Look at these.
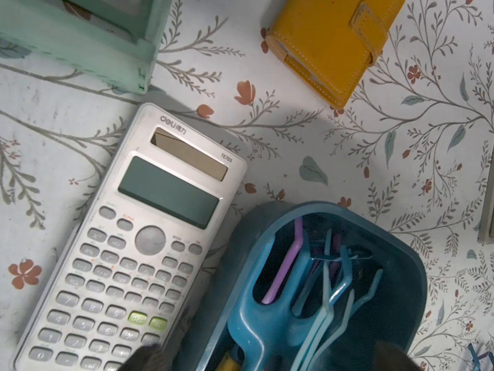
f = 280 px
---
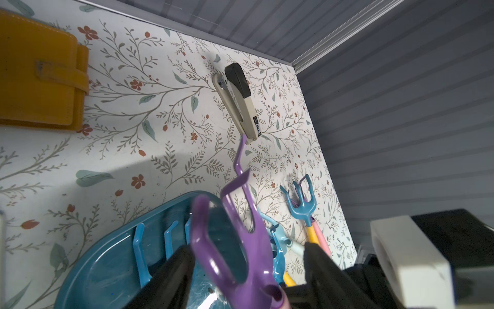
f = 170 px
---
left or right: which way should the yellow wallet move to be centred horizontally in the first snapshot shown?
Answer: Left.
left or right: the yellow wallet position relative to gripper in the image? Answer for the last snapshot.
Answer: Left.
